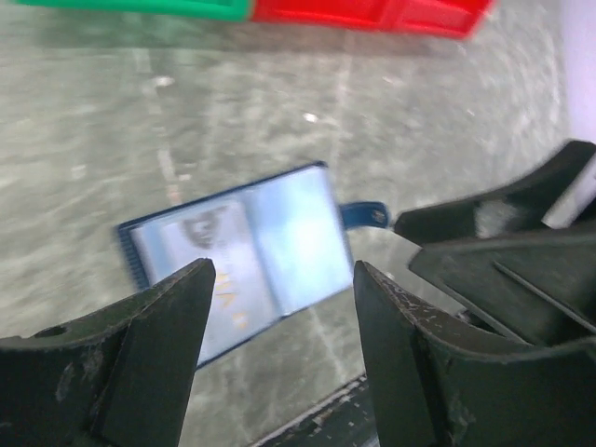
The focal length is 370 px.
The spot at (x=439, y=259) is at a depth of 6 inches.
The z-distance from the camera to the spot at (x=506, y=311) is 6 inches.
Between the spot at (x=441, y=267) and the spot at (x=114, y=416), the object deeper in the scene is the spot at (x=441, y=267).
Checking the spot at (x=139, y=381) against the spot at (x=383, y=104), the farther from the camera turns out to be the spot at (x=383, y=104).
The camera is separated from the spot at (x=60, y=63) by 8 inches.
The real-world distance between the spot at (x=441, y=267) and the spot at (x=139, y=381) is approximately 5 inches.
